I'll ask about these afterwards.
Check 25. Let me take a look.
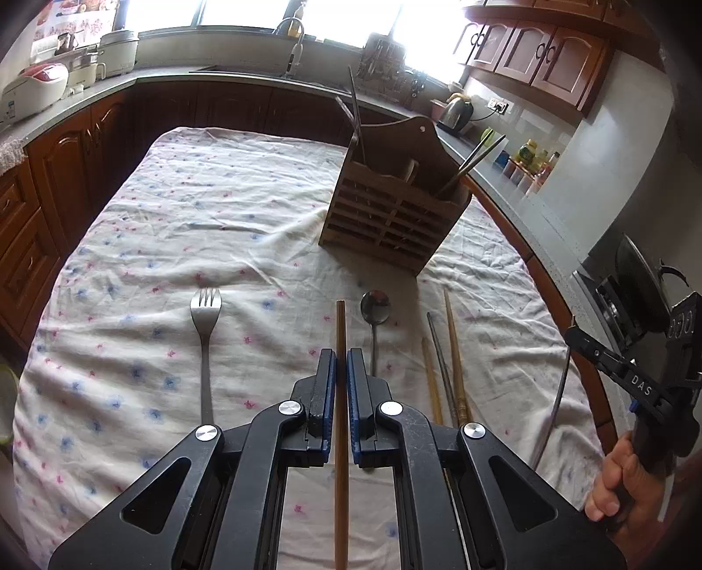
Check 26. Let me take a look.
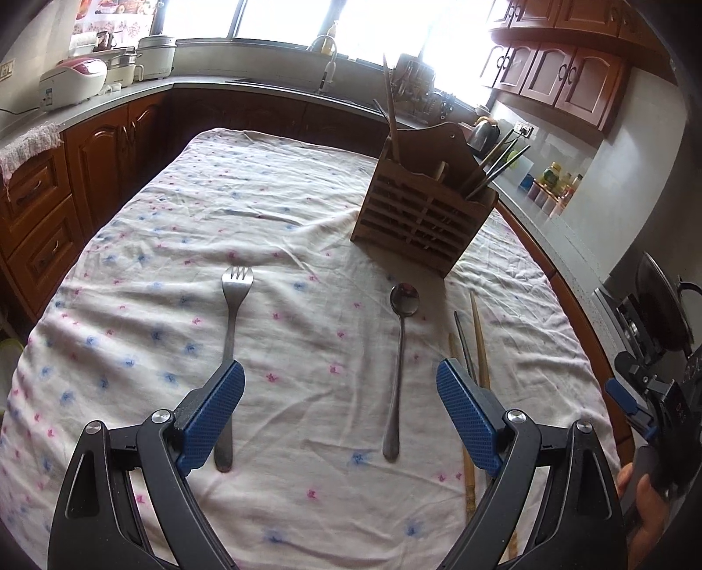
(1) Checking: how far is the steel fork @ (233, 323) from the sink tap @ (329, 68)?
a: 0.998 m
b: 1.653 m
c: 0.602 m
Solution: b
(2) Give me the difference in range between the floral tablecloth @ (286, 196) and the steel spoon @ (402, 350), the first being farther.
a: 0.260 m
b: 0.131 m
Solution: b
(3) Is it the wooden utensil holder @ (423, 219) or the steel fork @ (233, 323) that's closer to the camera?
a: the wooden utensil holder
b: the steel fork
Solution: b
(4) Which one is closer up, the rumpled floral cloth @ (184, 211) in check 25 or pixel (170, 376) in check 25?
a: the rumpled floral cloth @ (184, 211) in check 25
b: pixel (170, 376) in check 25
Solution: b
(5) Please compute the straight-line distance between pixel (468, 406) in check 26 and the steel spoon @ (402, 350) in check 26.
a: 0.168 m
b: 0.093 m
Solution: a
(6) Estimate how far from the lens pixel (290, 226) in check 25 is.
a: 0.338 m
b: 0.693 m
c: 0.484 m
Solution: a
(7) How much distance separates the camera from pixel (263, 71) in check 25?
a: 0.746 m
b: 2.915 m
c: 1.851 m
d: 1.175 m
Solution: d
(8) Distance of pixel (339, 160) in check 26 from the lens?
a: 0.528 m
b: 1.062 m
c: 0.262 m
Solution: a
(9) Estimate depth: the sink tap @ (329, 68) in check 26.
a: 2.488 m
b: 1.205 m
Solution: b
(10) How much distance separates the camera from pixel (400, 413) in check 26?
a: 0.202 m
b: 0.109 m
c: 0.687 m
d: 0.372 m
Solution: a
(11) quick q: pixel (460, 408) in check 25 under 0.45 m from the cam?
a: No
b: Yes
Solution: b
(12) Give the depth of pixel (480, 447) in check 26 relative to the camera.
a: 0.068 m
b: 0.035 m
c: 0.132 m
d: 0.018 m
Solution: a
